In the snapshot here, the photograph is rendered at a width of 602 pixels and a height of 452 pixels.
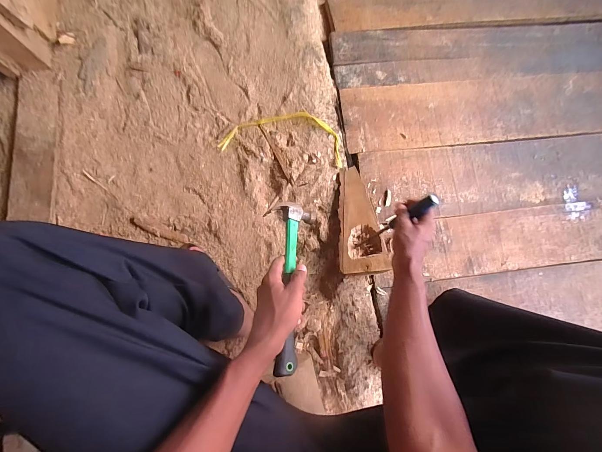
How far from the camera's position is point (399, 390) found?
330 millimetres

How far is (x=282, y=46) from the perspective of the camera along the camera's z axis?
79.4 cm

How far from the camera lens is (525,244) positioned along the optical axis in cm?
72.4

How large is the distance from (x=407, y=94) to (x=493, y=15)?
38.8cm

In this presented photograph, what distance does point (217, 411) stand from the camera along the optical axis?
30.7 centimetres

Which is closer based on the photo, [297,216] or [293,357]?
[293,357]

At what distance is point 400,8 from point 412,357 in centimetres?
92.7

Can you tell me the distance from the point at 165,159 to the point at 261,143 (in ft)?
0.827

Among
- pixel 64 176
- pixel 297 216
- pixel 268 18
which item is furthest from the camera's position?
pixel 268 18

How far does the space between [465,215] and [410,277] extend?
15.91 inches

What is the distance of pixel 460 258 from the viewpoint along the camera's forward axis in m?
0.713

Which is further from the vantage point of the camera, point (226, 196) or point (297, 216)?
point (226, 196)

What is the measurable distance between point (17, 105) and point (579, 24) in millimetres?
1557

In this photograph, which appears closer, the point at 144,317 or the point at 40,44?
the point at 144,317

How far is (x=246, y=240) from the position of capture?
71.9 cm

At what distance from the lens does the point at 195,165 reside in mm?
747

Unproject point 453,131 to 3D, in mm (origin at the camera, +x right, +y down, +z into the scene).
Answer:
(405, -252, 770)

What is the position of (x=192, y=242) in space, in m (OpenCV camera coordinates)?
(-0.267, 0.041, 0.709)

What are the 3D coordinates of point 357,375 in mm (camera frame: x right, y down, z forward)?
(125, 330, 641)

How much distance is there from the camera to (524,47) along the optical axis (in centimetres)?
82.9

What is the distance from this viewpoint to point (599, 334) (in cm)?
33.8

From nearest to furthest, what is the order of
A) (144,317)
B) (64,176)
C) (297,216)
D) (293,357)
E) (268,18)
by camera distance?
1. (144,317)
2. (293,357)
3. (297,216)
4. (64,176)
5. (268,18)

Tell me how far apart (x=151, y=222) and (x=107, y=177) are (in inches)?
6.44
